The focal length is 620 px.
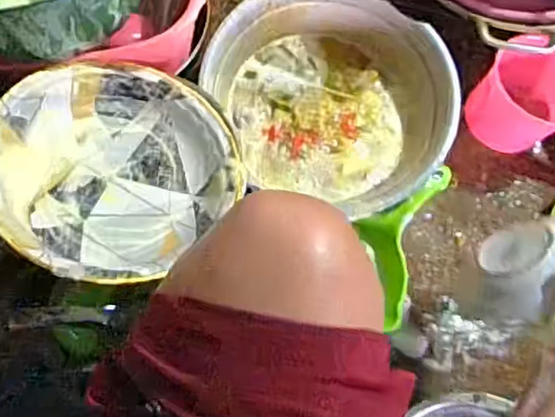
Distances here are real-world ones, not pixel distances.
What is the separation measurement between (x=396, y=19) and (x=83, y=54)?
0.434 m

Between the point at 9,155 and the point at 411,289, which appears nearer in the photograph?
the point at 9,155

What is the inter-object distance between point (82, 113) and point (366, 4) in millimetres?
429

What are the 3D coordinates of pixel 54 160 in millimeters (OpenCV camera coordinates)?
(-250, -54, 670)

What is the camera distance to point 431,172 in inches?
31.59

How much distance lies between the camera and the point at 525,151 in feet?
3.087

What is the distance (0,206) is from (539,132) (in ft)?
2.453

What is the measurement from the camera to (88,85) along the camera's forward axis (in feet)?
2.305

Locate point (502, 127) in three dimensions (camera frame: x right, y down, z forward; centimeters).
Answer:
(33.2, -12.1, 94.3)

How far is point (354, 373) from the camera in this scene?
419 millimetres

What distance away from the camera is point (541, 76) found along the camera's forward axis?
92.8 cm

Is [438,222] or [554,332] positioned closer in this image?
[554,332]

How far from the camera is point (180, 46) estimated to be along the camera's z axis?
769mm

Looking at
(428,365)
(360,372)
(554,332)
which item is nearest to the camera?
(360,372)

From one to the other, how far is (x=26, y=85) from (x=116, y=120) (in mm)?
110

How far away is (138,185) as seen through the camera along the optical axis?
0.695 meters

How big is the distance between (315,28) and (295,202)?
0.572 metres

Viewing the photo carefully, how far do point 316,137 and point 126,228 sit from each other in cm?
33.4

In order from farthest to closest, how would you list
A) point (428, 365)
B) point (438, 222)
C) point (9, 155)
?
point (438, 222), point (428, 365), point (9, 155)

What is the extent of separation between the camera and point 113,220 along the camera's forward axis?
66.2 cm

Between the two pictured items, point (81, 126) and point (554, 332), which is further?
point (81, 126)

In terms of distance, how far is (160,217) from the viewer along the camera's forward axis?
0.684 m

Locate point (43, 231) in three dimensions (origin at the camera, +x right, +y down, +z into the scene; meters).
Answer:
(-0.243, 0.024, 0.625)
